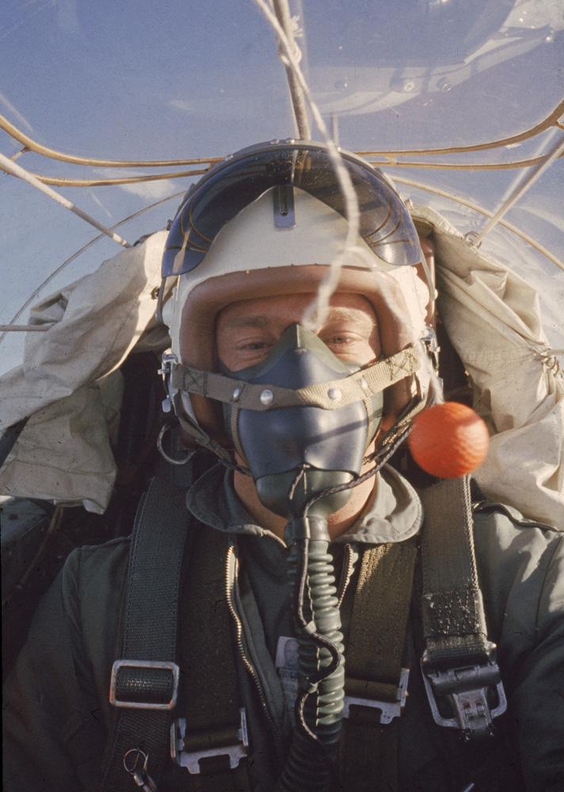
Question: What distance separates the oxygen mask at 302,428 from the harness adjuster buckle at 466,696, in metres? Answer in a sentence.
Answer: The Euclidean distance from the oxygen mask at 302,428 to the harness adjuster buckle at 466,696 measures 0.263 metres.

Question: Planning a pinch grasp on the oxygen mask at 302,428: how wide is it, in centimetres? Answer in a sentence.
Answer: The estimated width of the oxygen mask at 302,428 is 13.5 centimetres.

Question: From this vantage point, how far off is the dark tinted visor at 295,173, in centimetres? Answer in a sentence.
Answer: The camera is separated from the dark tinted visor at 295,173 by 60.1 centimetres.

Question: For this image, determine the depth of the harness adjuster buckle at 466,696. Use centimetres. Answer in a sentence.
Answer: The harness adjuster buckle at 466,696 has a depth from the camera of 48.6 centimetres.

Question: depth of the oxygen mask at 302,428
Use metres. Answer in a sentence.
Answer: Relative to the camera, the oxygen mask at 302,428 sits at a depth of 0.509 metres.

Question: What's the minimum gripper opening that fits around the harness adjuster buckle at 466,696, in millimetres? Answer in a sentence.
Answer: The real width of the harness adjuster buckle at 466,696 is roughly 76 millimetres.

